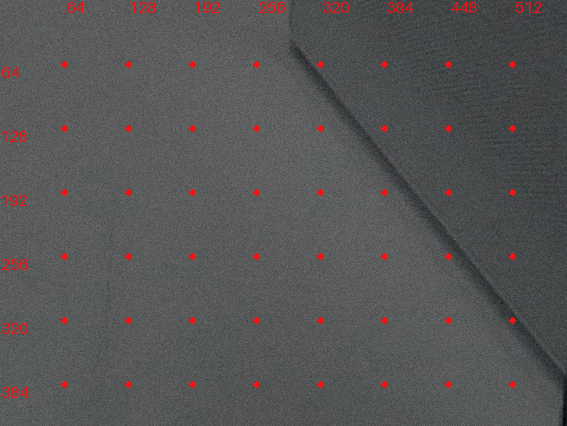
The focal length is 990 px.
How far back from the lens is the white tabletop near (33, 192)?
Depth: 18.9 in.
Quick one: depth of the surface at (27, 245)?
Somewhere near 18.0 in.
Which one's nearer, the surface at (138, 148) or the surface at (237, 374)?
The surface at (237, 374) is closer.
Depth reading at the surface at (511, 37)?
About 15.1 in.
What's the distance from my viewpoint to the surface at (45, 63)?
Roughly 21.3 in from the viewpoint.
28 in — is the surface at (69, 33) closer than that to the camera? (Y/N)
Y
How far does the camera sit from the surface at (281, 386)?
Maybe 16.6 in.
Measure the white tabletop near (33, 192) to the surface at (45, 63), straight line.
approx 3.8 in
